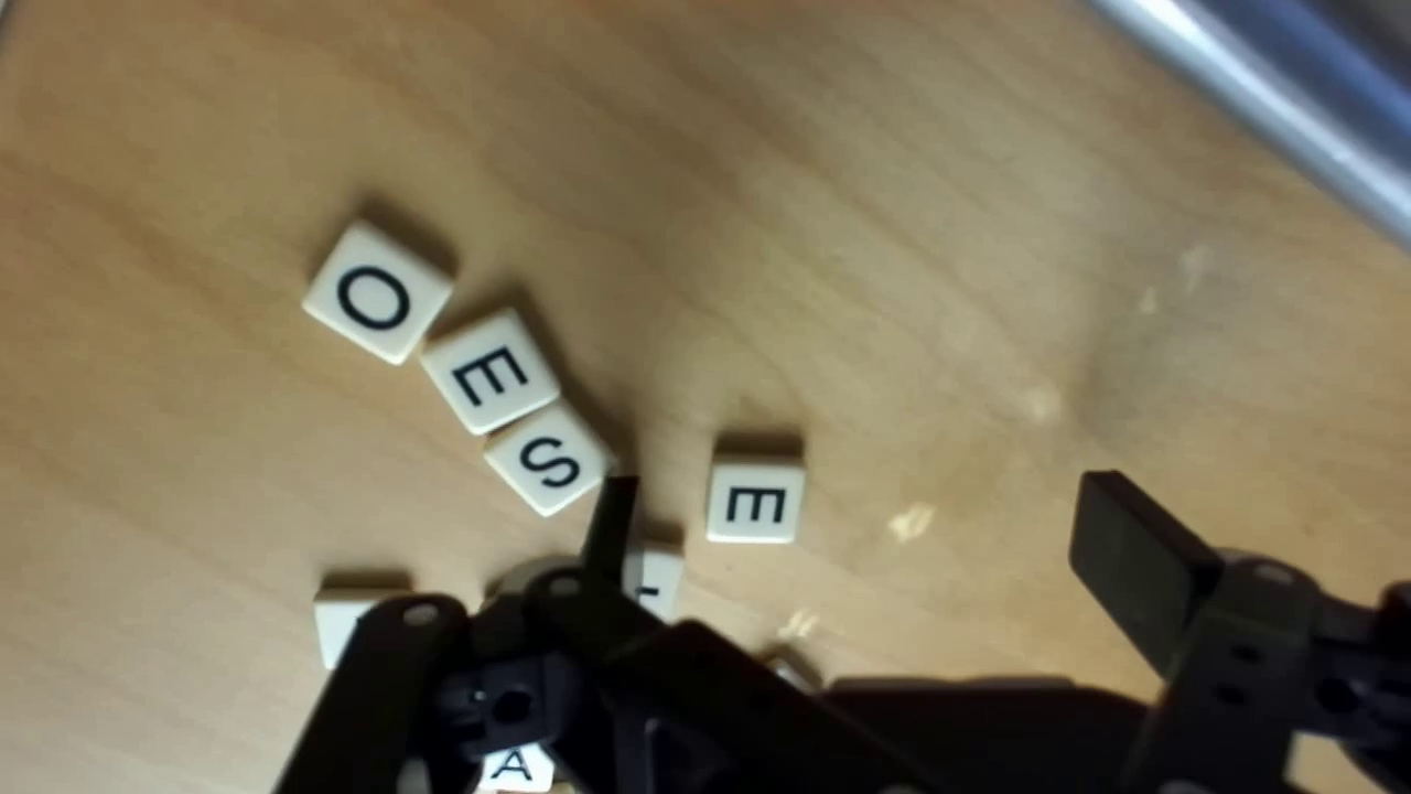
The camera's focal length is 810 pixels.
Grasp planning: width of one of the letter tiles in centimeters?
About 1.9 cm.

How far back from the lens is the bench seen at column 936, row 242 in centimeters?
About 14.2 cm.

Which is further off, the metal-looking strip or the letter tiles?
The letter tiles.

